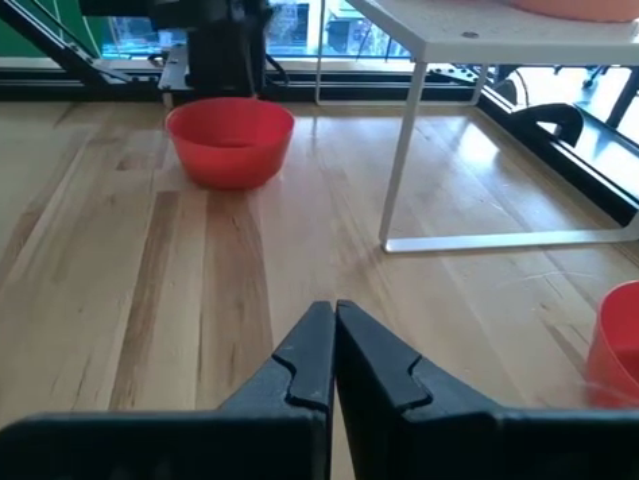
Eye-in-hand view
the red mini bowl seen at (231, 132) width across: 95 mm
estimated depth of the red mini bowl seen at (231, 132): 440 mm
